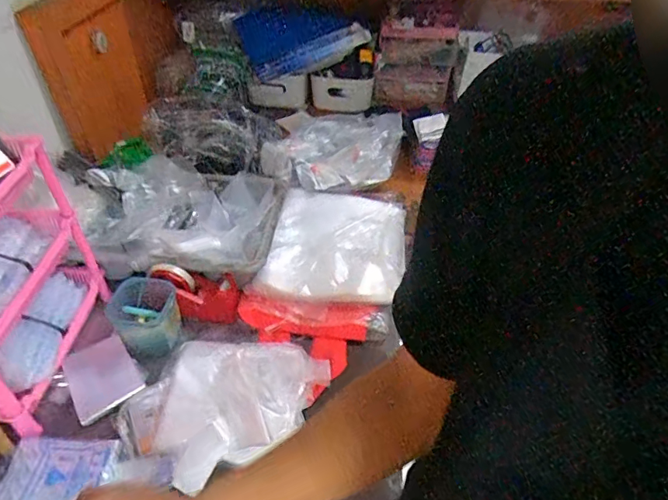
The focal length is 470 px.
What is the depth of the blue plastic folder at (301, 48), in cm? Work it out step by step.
Opposite edges: (246, 56), (369, 30)
Physical size ≈ 36.2 cm
Apparent size = sqrt((369 - 246)^2 + (56 - 30)^2) = 126 px
Distance from the camera = focal length * physical size / apparent size = 470 * 36.2 / 126 = 135.0 cm
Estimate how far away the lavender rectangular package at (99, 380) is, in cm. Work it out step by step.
Opposite edges: (70, 396), (134, 360)
Physical size ≈ 11.9 cm
Apparent size = sqrt((134 - 70)^2 + (396 - 360)^2) = 73 px
Distance from the camera = focal length * physical size / apparent size = 470 * 11.9 / 73 = 76.6 cm
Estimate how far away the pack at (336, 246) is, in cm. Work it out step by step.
Opposite edges: (256, 273), (404, 272)
Physical size ≈ 30.7 cm
Apparent size = sqrt((404 - 256)^2 + (273 - 272)^2) = 148 px
Distance from the camera = focal length * physical size / apparent size = 470 * 30.7 / 148 = 97.5 cm
